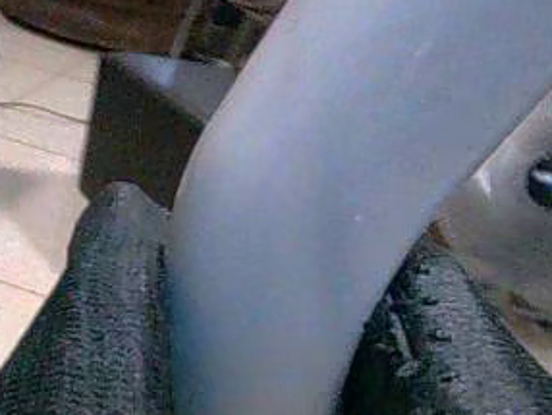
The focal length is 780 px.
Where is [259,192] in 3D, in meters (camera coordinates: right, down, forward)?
(-0.002, -0.001, 0.070)

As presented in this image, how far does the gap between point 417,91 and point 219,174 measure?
1.9 centimetres

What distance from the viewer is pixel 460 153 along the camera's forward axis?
6.9 cm

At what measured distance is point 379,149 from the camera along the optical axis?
0.067 m

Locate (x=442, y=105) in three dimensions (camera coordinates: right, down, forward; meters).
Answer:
(0.014, -0.009, 0.067)

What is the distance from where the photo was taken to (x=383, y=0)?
0.066m

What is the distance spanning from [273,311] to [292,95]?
19 mm

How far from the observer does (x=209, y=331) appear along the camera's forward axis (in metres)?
0.073

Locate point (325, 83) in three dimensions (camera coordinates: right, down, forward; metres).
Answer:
(0.004, -0.011, 0.068)

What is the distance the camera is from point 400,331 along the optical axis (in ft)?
0.232

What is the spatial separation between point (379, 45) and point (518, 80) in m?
0.012

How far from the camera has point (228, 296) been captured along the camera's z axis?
71mm

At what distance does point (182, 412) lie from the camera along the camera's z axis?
0.076 meters

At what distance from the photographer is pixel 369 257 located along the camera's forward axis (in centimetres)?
7.0

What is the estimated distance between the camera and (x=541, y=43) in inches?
2.63
